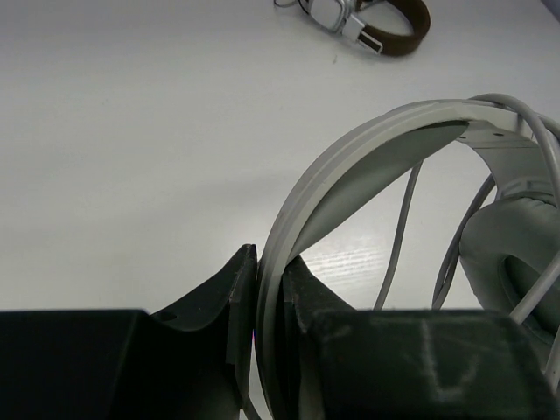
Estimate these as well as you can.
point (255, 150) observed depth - 389 millimeters
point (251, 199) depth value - 359 millimeters
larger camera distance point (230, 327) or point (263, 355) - point (263, 355)
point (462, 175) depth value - 410 millimeters
